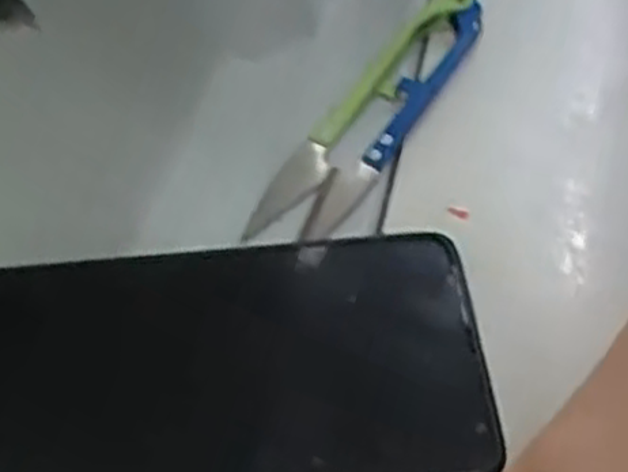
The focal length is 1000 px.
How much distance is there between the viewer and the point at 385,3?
1.144 ft

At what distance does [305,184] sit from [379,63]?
2.05 inches

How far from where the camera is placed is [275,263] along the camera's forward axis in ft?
0.928

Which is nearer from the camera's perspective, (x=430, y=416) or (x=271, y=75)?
(x=430, y=416)

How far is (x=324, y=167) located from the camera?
1.027ft

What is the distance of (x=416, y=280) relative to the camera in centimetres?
28.0

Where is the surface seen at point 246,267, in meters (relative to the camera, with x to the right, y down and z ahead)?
(-0.019, 0.009, 0.283)

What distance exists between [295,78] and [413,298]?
0.093 meters

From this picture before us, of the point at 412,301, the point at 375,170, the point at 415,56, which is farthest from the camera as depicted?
the point at 415,56

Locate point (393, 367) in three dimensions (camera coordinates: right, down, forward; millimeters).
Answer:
(23, 38, 284)

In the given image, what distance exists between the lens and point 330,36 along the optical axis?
1.117 feet

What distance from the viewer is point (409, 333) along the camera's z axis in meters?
0.280

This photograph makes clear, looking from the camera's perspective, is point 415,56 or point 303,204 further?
point 415,56

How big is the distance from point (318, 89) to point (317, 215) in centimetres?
4.9

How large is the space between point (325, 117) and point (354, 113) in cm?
1.0

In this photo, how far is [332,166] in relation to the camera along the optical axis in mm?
313

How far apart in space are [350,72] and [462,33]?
0.041 metres

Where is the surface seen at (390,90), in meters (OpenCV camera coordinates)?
(0.025, -0.048, 0.330)

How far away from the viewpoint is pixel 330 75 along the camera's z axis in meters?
0.334

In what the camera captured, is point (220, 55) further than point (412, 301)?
Yes

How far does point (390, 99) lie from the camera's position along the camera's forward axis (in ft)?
1.080

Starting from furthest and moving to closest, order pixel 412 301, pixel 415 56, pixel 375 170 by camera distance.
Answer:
pixel 415 56 → pixel 375 170 → pixel 412 301
